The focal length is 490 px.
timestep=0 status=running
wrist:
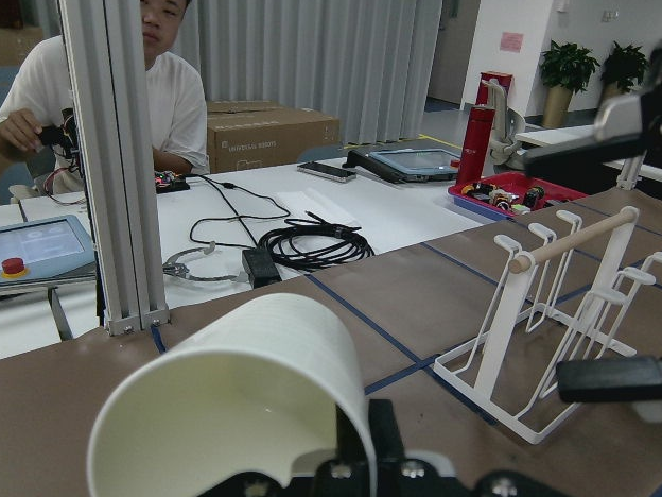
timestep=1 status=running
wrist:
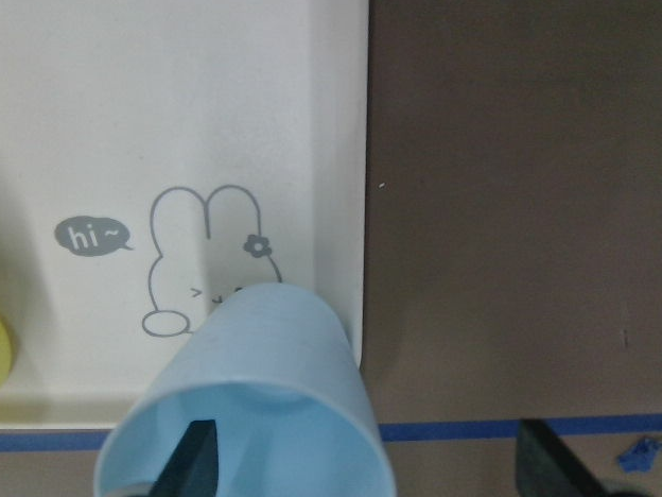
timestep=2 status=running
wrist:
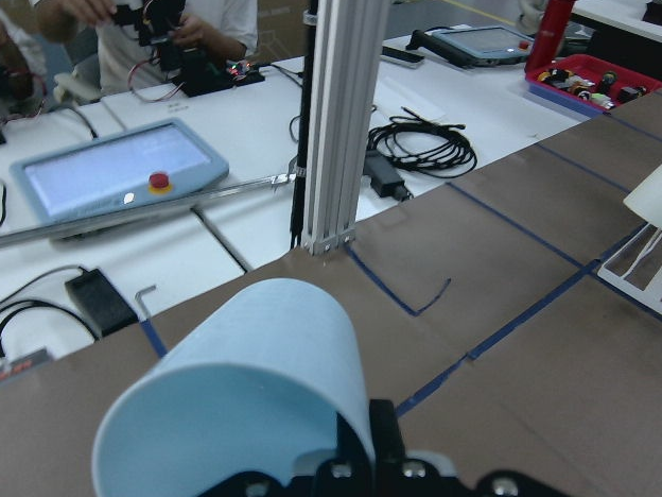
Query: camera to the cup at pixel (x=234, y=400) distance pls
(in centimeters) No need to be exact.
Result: 18 cm
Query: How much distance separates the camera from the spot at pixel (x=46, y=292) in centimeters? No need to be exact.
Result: 63 cm
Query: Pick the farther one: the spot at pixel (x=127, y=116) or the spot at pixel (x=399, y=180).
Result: the spot at pixel (x=127, y=116)
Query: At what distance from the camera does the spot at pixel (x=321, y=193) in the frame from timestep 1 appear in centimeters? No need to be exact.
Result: 18 cm
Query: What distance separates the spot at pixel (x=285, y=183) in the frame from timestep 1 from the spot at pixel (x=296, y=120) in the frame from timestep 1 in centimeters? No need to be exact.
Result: 2 cm
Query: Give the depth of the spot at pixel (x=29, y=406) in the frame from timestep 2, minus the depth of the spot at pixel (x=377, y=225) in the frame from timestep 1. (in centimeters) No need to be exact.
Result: 25 cm
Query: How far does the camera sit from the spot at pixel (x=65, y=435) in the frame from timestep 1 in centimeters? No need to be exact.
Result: 22 cm
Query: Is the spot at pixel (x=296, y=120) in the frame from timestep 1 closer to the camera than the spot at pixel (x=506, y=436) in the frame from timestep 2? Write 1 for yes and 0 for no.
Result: 1
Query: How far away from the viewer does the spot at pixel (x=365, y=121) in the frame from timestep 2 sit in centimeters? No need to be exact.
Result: 53 cm
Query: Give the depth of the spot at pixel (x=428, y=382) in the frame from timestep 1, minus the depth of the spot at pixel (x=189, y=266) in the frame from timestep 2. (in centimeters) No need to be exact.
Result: -48 cm
